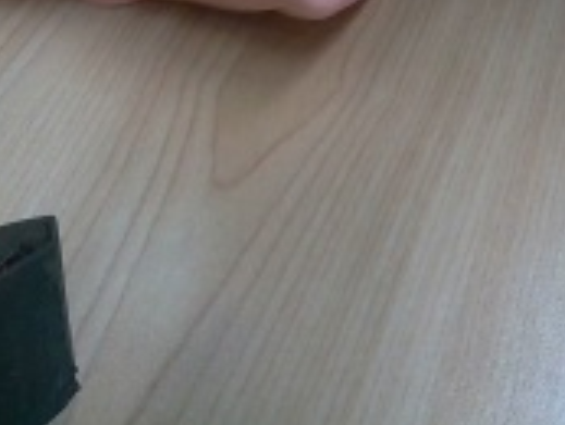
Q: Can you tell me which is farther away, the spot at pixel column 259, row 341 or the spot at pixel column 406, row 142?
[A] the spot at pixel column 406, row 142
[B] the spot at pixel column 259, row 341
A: [A]
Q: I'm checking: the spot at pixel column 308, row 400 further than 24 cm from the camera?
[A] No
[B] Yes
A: [A]
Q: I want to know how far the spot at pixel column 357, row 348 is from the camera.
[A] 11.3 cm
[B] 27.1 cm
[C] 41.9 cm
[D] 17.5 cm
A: [A]
